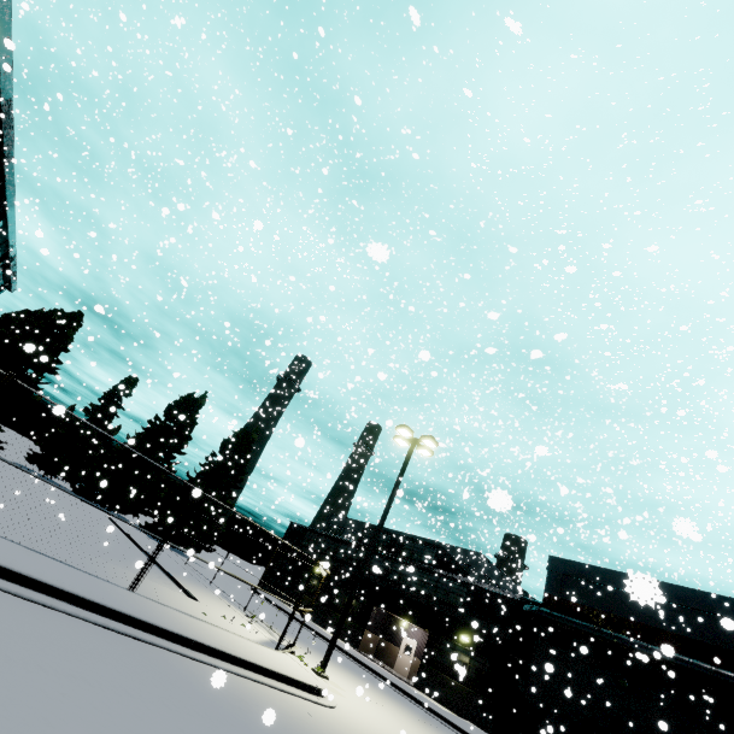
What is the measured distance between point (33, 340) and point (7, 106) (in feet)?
77.8

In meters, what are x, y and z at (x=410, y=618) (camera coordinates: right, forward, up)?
(3.38, 30.52, -19.86)

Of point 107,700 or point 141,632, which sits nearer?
point 107,700

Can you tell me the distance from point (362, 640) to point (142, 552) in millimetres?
20740

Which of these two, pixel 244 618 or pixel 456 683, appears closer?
pixel 244 618

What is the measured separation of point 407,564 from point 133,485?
26136 mm

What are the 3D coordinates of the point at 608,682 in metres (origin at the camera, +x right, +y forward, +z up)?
(13.25, 21.47, -17.38)

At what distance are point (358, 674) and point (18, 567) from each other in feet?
61.7

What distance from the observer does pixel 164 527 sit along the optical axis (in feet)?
109

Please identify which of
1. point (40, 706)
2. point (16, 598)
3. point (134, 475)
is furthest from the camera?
point (134, 475)

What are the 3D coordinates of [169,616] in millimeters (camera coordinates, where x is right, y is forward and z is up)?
(-5133, 9904, -6444)

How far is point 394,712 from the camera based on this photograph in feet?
50.0

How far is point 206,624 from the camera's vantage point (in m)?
11.2

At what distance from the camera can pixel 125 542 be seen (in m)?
20.6

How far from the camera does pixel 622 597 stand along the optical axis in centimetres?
2351

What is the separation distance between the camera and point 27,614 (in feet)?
21.1

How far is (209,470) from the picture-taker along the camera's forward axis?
3679cm

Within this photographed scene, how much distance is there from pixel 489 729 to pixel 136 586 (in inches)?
933

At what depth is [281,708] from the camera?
868 cm

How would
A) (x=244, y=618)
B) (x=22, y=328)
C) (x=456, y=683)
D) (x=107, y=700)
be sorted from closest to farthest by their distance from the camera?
(x=107, y=700), (x=244, y=618), (x=456, y=683), (x=22, y=328)

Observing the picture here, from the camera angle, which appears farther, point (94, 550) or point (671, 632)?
point (671, 632)

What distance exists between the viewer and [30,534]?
10.5 m

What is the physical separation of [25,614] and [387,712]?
1364 centimetres
